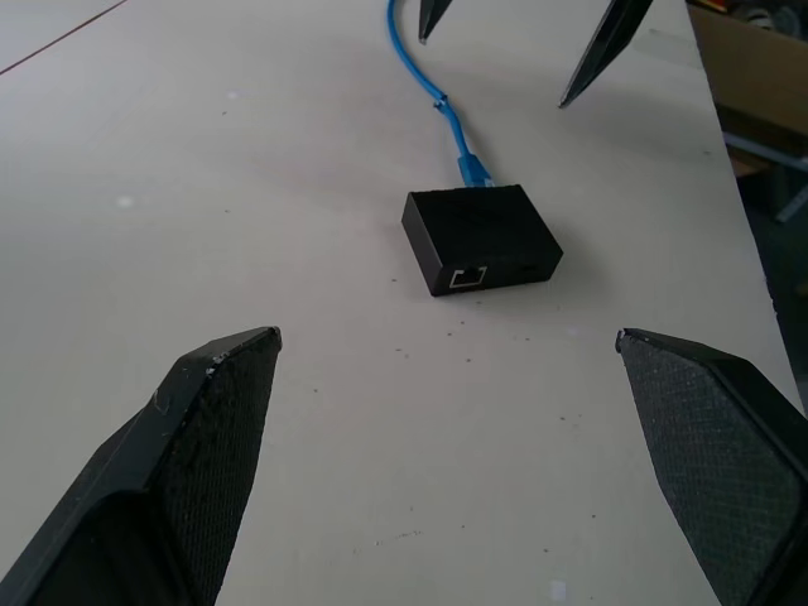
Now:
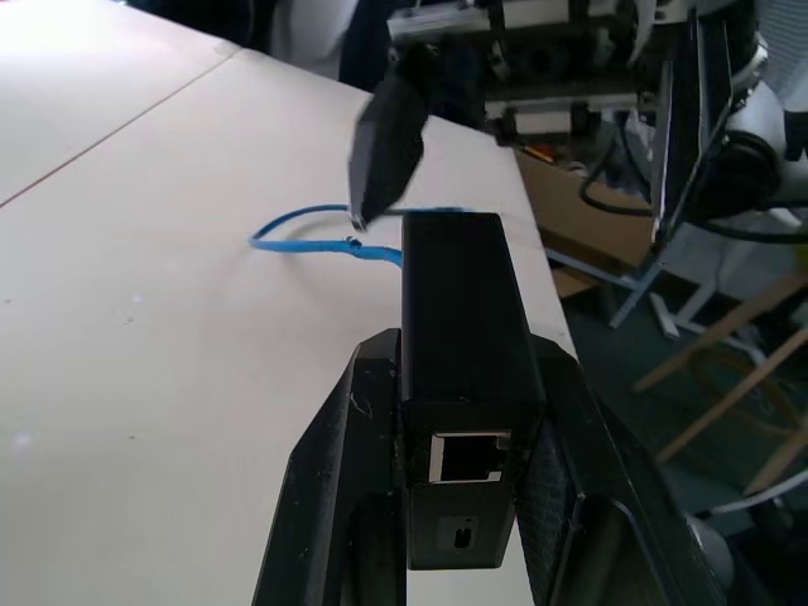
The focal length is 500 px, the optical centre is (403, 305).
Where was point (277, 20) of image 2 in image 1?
out of view
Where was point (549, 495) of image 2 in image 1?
on the gripper
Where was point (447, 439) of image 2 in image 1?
on the gripper
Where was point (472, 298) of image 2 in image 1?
on the gripper
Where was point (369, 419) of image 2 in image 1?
on the gripper
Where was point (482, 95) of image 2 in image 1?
out of view
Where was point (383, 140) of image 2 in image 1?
moved
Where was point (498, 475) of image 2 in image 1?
on the gripper
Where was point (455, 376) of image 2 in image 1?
on the gripper
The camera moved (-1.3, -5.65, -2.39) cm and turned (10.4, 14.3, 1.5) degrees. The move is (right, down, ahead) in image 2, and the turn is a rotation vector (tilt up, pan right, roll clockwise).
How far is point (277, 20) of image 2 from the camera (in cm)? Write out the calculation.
In image 1: out of view, so can't triangulate
Depth ≈ 62.6 cm
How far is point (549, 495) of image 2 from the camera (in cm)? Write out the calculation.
In image 1: it moves with the camera, so can't triangulate
Depth ≈ 6.4 cm
